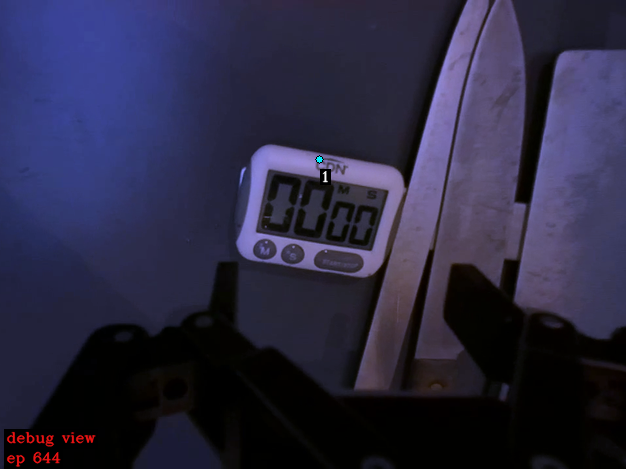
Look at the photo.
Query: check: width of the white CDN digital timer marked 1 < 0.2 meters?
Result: yes
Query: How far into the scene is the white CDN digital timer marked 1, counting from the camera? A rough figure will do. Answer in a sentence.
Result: I'd say 0.24 meters.
